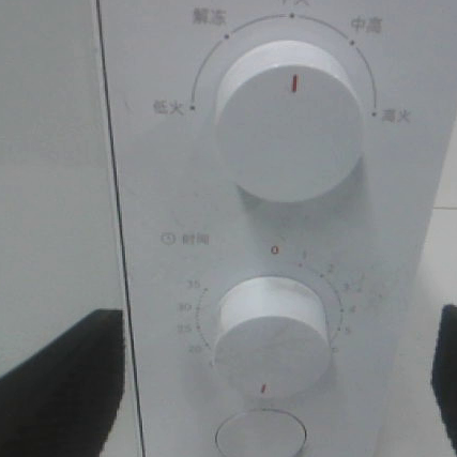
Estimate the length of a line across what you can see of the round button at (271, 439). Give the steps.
True size ≈ 3.5 cm
Opposite edges: (216, 434), (304, 443)
Apparent size = sqrt((304 - 216)^2 + (443 - 434)^2) = 88 px
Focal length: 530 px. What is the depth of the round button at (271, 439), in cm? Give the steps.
Depth = focal length * true size / apparent size = 530 * 3.5 / 88 = 21.1 cm
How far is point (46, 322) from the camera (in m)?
0.179
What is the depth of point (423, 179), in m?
0.156
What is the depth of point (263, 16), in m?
0.131
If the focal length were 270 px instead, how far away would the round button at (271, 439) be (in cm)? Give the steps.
Depth = focal length * true size / apparent size = 270 * 3.5 / 88 = 10.7 cm
